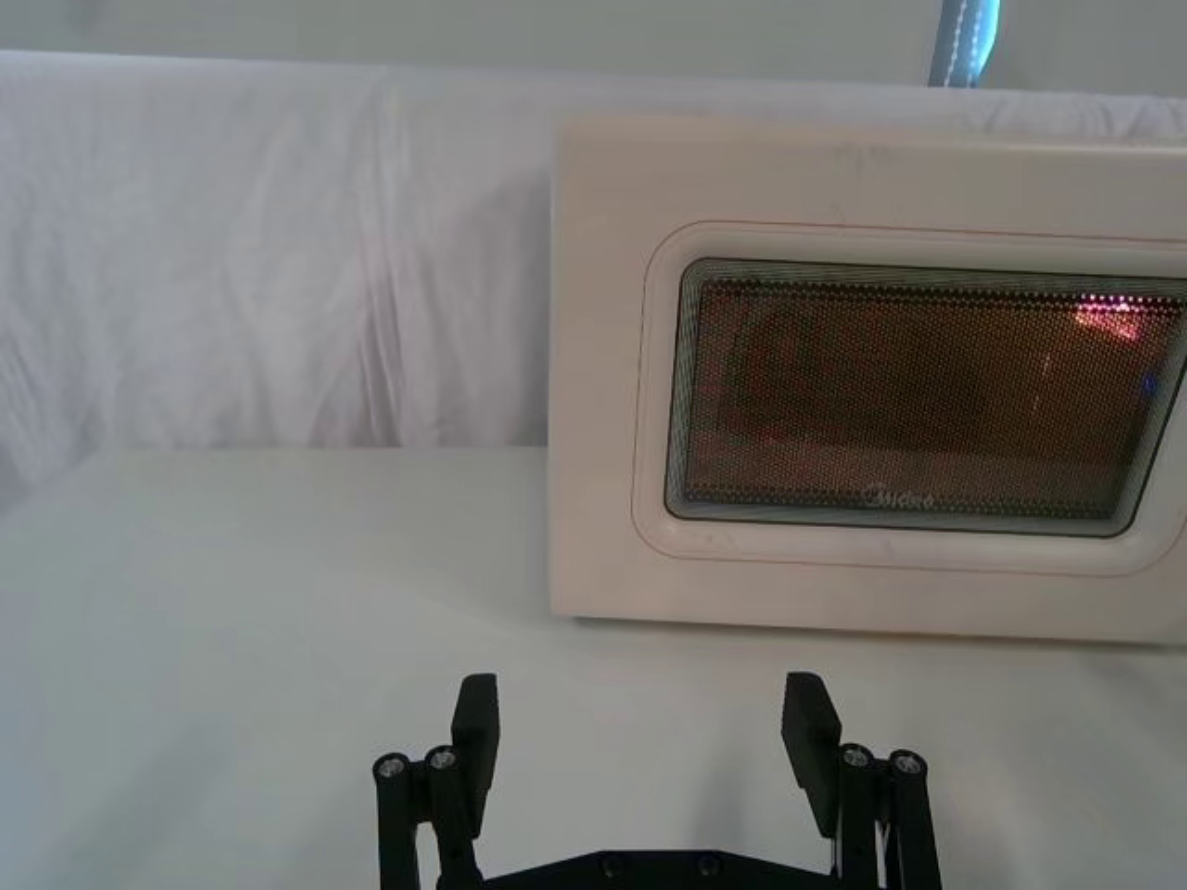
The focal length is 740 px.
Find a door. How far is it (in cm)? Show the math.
Position in the image: (603, 371)
Endpoints: (861, 630), (880, 137)
Size in the image = sqrt((880 - 861)^2 + (630 - 137)^2) = 493 px
True size ≈ 24.0 cm
Depth = focal length * true size / size in the image = 740 * 24.0 / 493 = 36.0 cm
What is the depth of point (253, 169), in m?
0.590
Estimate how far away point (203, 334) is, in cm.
63.3
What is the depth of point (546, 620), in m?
0.406
